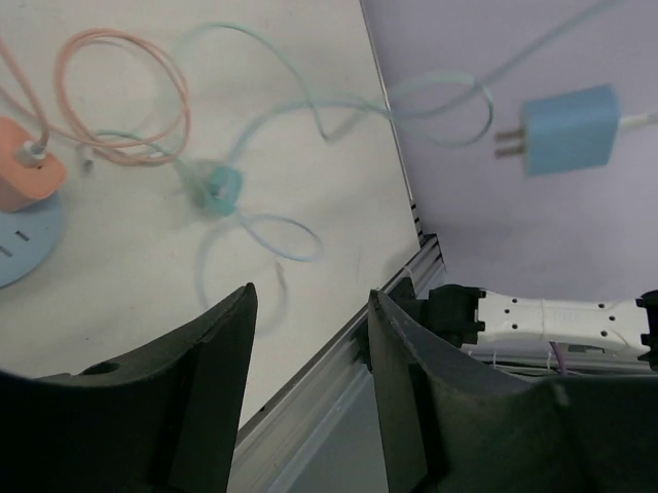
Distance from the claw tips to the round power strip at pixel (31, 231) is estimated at 201 mm.
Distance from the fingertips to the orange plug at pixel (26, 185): 169 mm.
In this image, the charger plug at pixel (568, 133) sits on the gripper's right.
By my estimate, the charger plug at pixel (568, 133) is 215 mm from the camera.
